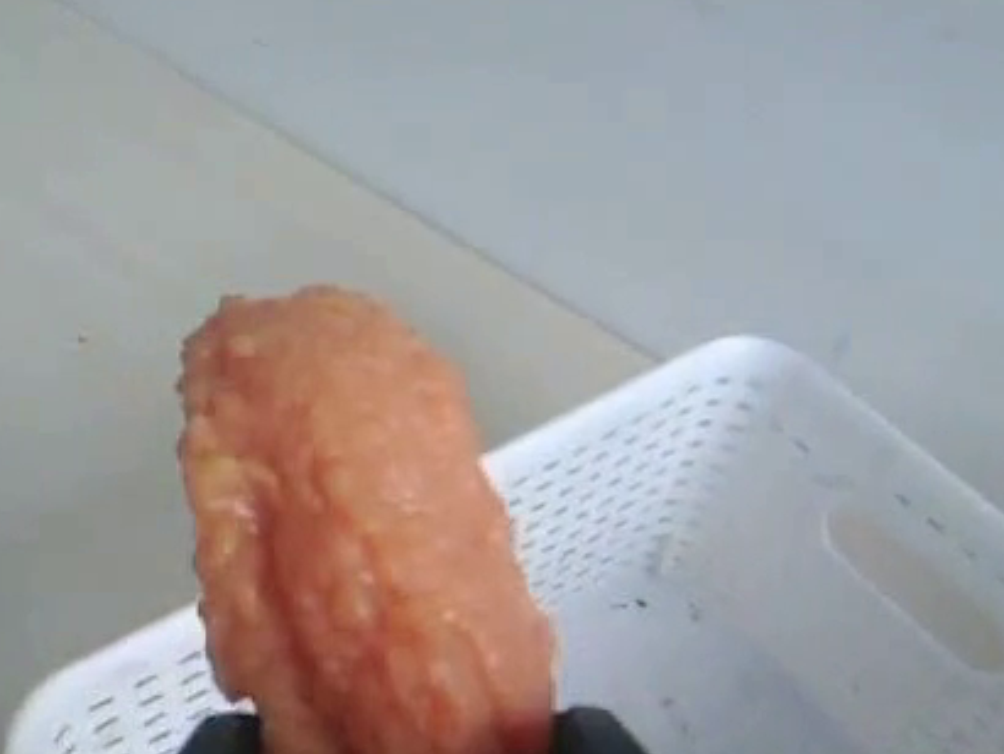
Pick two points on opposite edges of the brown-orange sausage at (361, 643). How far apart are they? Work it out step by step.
Physical size ≈ 2.9 cm
Opposite edges: (225, 687), (526, 591)
Apparent size = √((526 − 225)² + (687 − 591)²) = 316 px
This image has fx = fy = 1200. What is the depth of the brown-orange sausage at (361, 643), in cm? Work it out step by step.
Distance from the camera = focal length × physical size / apparent size = 1200 × 2.9 / 316 = 11.0 cm
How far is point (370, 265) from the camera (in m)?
0.447
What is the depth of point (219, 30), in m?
0.497
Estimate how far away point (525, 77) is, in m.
0.409
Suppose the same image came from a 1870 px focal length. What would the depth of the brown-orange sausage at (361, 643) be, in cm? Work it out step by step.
Distance from the camera = focal length × physical size / apparent size = 1870 × 2.9 / 316 = 17.2 cm
